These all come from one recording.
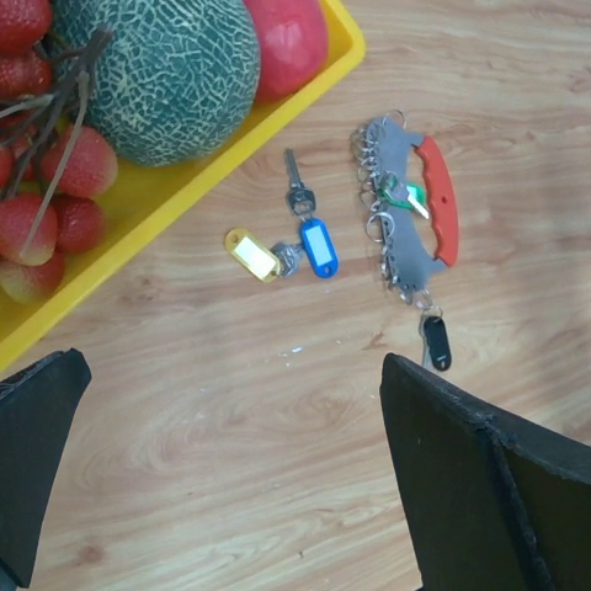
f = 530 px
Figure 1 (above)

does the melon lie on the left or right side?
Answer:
left
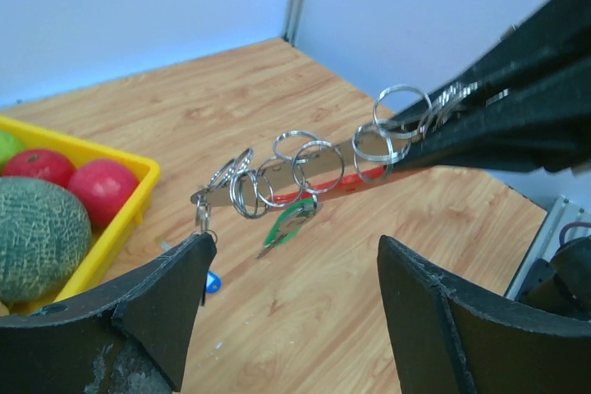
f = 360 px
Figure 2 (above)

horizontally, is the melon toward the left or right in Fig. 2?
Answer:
left
